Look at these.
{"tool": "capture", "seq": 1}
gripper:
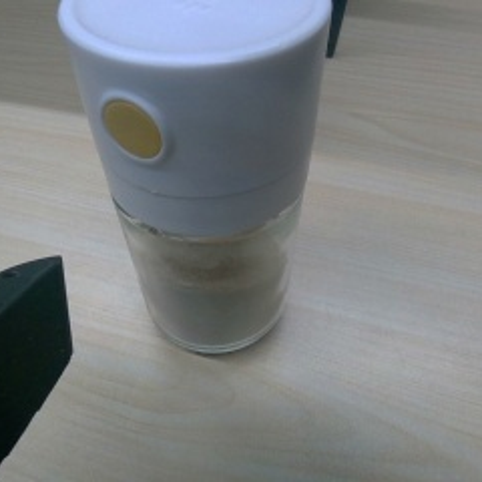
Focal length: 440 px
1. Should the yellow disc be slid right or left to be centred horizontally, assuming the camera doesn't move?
right
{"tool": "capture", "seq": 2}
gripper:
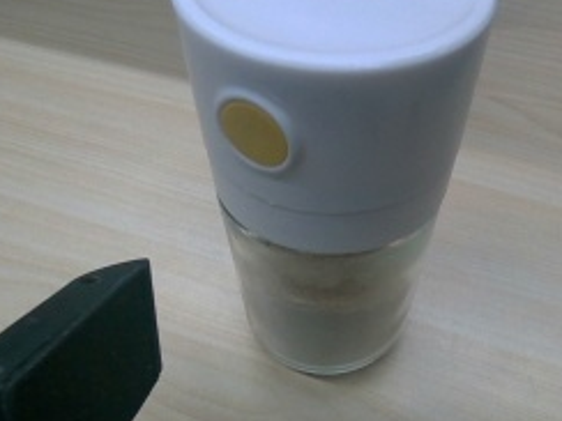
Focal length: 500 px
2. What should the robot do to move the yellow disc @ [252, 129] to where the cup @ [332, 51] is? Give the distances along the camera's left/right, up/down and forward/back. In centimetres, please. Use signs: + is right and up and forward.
[1.7, 1.2, -1.1]
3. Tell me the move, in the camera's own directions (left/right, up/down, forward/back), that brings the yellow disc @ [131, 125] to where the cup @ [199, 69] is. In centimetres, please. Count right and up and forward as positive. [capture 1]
[1.8, 0.9, -1.2]
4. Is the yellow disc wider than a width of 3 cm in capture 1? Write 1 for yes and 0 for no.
0
